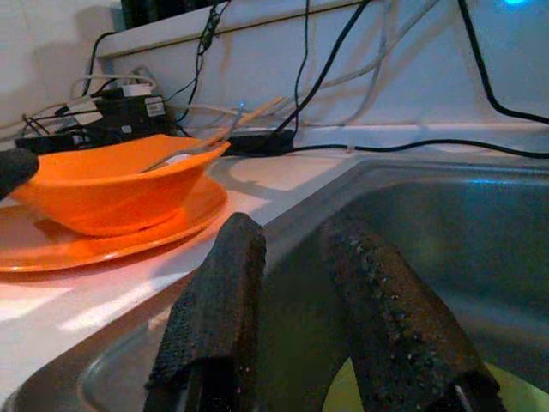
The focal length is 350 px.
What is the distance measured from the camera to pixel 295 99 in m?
0.52

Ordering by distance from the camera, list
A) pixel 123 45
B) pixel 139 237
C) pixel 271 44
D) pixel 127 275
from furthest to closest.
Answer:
1. pixel 123 45
2. pixel 271 44
3. pixel 139 237
4. pixel 127 275

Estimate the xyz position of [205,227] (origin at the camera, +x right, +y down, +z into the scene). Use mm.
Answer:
(-58, 21, 288)

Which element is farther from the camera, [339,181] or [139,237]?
[339,181]

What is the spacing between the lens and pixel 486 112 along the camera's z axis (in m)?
0.41

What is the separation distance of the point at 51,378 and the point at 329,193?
271mm

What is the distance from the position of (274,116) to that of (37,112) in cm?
49.0

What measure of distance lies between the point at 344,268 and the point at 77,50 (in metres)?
0.84

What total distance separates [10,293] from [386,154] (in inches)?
16.34

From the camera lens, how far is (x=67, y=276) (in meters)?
0.23

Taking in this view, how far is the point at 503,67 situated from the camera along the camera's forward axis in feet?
1.24

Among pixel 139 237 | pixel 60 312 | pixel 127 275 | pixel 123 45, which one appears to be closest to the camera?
pixel 60 312

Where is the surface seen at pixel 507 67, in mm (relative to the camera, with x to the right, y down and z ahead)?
(254, -147, 376)

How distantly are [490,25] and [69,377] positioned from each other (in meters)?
0.47

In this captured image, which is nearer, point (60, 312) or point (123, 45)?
point (60, 312)

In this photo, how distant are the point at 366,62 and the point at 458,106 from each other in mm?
129

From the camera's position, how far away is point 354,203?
347 millimetres

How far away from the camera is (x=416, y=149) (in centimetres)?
46.0

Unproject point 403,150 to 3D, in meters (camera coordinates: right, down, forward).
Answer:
(0.175, -0.070, 0.471)

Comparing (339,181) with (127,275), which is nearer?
(127,275)

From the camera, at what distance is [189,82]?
0.66m

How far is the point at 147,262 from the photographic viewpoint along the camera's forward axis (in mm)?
242

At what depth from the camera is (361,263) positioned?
7.7 cm
